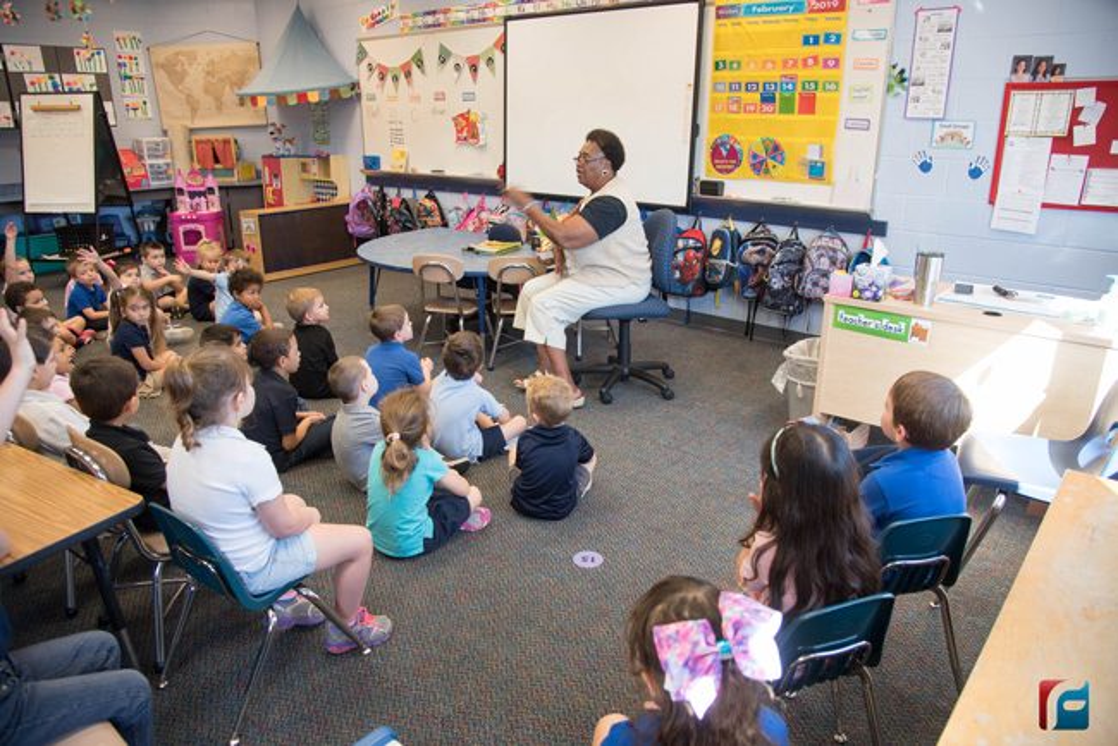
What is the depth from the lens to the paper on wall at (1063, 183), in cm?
393.0
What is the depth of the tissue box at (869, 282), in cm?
314.3
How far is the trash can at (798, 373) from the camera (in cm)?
360.5
